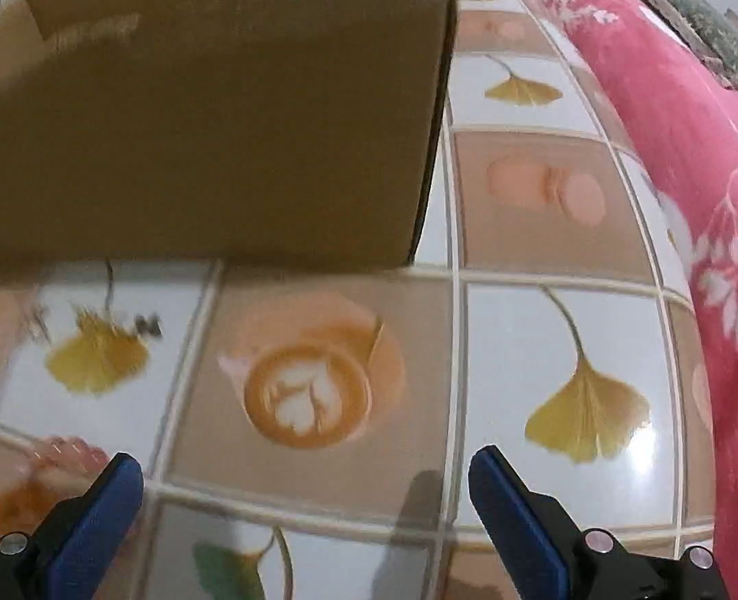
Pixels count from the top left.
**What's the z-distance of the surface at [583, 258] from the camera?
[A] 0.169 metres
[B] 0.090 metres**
[A]

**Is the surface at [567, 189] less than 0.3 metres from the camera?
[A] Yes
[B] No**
[A]

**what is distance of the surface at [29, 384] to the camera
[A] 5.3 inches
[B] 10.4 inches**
[A]

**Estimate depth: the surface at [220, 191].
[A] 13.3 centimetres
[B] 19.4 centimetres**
[A]

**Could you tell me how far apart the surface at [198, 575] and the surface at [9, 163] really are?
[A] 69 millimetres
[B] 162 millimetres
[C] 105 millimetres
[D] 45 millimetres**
[B]

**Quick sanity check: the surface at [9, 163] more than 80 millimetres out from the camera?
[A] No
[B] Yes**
[B]

